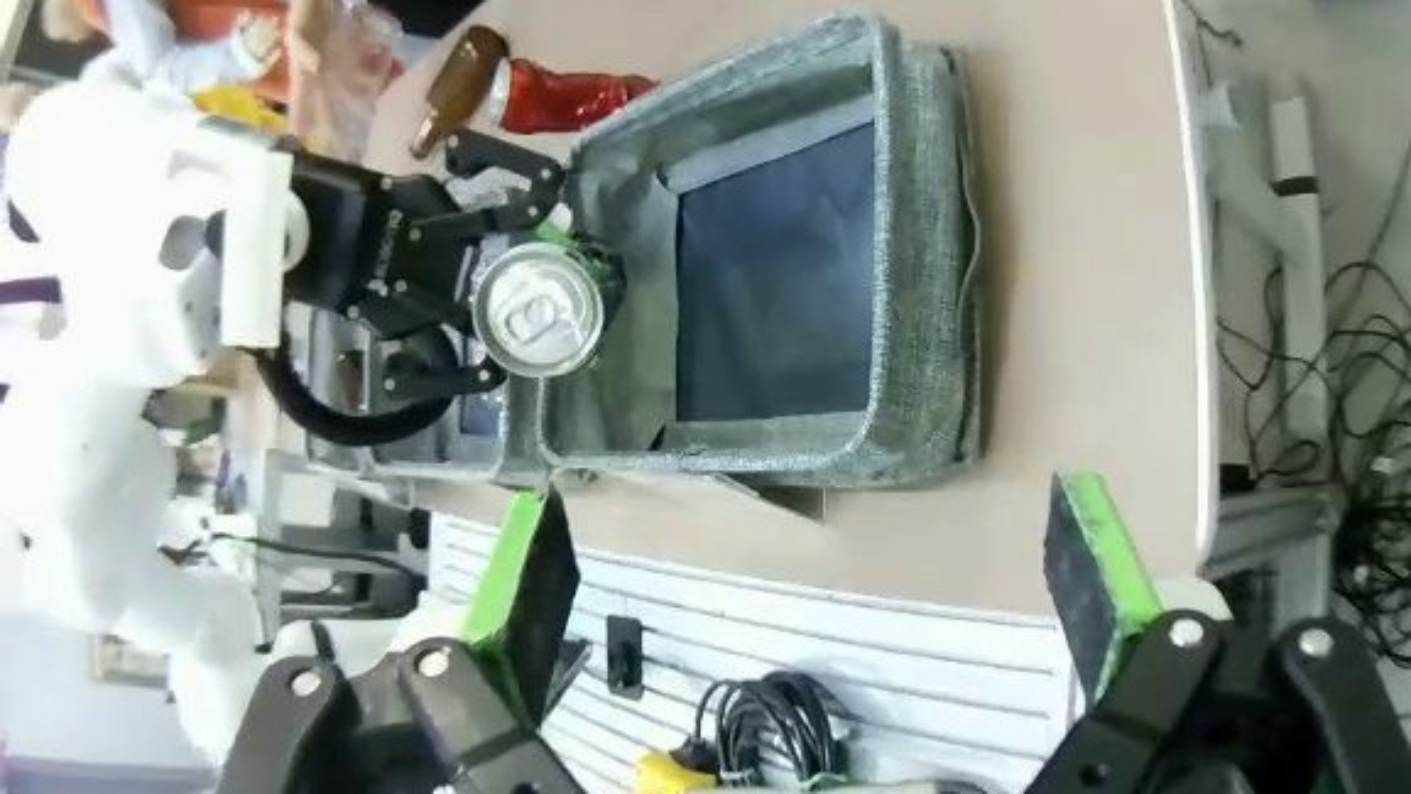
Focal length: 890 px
Input: Quick check: the can at pixel (535, 300) wider than 1 inch? Write 1 for yes and 0 for no.
Output: 1
